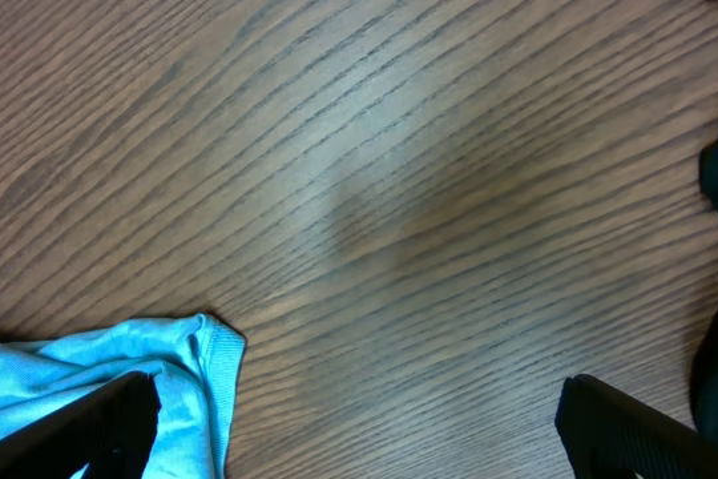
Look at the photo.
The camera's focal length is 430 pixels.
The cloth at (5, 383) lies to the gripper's left.
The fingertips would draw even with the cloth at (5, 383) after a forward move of 98 mm.
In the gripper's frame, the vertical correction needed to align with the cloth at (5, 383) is 91 mm down.
